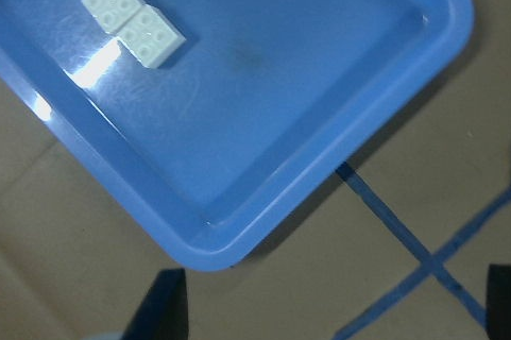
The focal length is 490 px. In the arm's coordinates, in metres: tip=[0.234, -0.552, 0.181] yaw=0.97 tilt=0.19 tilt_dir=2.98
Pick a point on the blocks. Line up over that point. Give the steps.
Blocks: pixel (113, 2)
Spot straight below the gripper: (338, 197)
Gap right in the picture ~ -0.154 m
Gap up in the picture ~ 0.141 m
Picture right, in the arm's axes = (cos(yaw), sin(yaw)) = (cos(0.97), sin(0.97)) = (0.565, 0.825)
Picture up, in the arm's axes = (-sin(yaw), cos(yaw)) = (-0.825, 0.565)
Move = gap right * picture right + gap up * picture up = -0.154 * (0.565, 0.825) + 0.141 * (-0.825, 0.565) = (-0.203, -0.047) m
New position = tip + move = (0.234, -0.552) + (-0.203, -0.047) = (0.031, -0.599) m
Distance to move = sqrt((-0.203)**2 + (-0.047)**2) = 0.208 m
Lined up already (within 0.02 m)? 0.208 >= 0.02, so no
